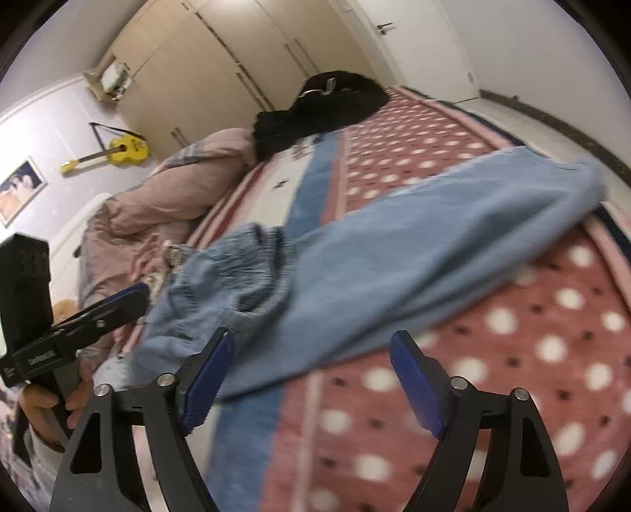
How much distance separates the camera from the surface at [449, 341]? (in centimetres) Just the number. 13.4
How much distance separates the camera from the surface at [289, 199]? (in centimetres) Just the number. 47.0
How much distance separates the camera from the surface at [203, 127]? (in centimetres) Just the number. 170.6
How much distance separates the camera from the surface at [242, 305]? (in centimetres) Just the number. 20.3
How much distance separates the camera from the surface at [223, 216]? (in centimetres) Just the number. 68.7
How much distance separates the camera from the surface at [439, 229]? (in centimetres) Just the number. 16.2
